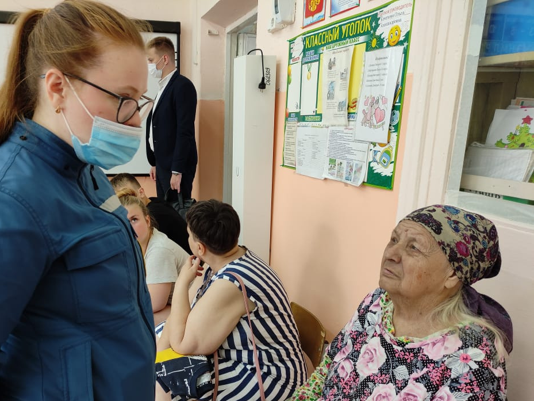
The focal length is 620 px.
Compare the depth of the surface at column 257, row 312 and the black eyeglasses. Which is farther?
Of the surface at column 257, row 312 and the black eyeglasses, the one with the larger depth is the surface at column 257, row 312.
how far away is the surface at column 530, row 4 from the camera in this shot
The depth at the surface at column 530, row 4 is 43in.
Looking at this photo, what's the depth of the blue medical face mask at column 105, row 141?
The image puts the blue medical face mask at column 105, row 141 at a depth of 32in.
